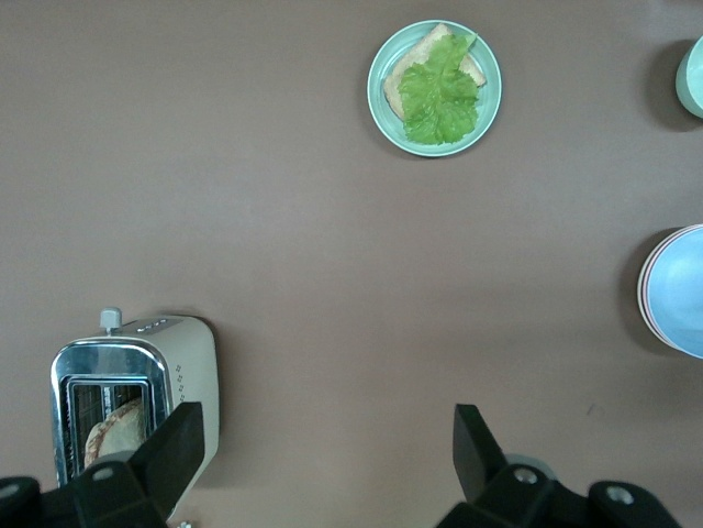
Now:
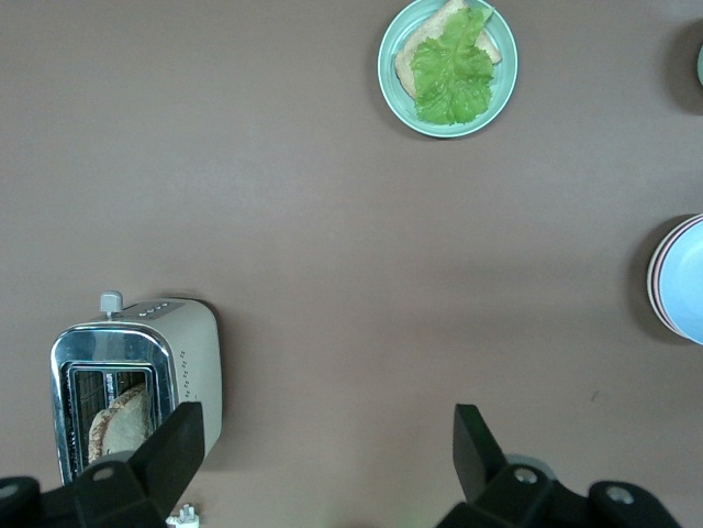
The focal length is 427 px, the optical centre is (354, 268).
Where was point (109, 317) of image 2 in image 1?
[108, 332]
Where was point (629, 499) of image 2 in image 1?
on the gripper
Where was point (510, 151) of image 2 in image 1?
[497, 168]
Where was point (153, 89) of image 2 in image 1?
[154, 115]
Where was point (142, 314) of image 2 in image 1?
[140, 329]
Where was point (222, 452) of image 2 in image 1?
[218, 469]
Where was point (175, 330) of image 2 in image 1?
[171, 345]
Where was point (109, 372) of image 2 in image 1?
[107, 386]
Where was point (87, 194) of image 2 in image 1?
[91, 215]
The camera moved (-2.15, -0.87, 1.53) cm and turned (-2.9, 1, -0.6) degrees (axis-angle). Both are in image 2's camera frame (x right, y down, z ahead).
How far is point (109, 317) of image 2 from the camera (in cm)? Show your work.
In image 1: (108, 332)
Lens distortion: small
With the camera's turn undone = (108, 332) rotated by (2.9, -1, 0.6) degrees = (99, 308)
Shift in x = 99 − 109 = -10 px
Pixels from centre = 99 − 354 = -255 px
Depth = (focal length × move right − pixels from centre × move ahead) ÷ shift = (427 × (-2.15) − (-255) × 1.53) ÷ (-10) = (-918.05 − (-390.15)) ÷ (-10) = -527.9 ÷ (-10) = 52.8 cm
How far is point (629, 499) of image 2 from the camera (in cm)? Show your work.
In image 1: it moves with the camera, so can't triangulate
Depth by eye ≈ 9.3 cm
